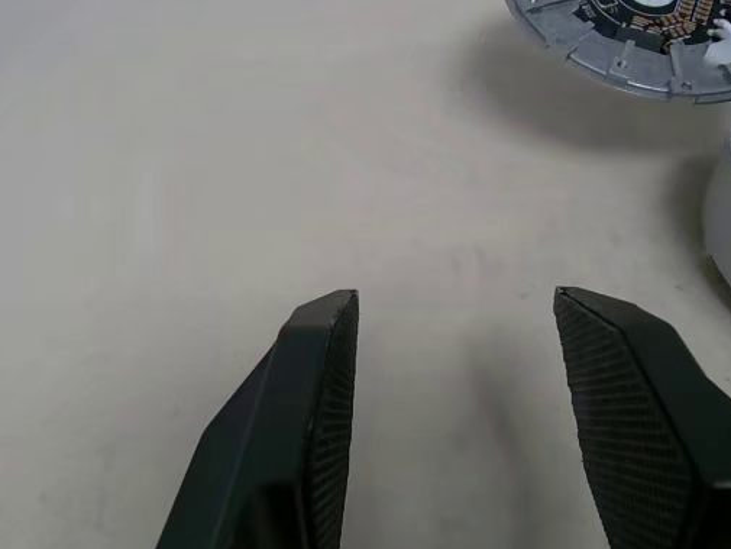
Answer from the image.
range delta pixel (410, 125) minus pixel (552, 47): 4 cm
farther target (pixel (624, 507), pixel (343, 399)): Pixel (343, 399)
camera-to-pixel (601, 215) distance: 16 cm
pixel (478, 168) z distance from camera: 17 cm
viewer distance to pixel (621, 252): 15 cm
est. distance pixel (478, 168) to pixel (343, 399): 10 cm
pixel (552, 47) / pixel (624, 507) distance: 12 cm
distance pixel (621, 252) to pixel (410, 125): 8 cm
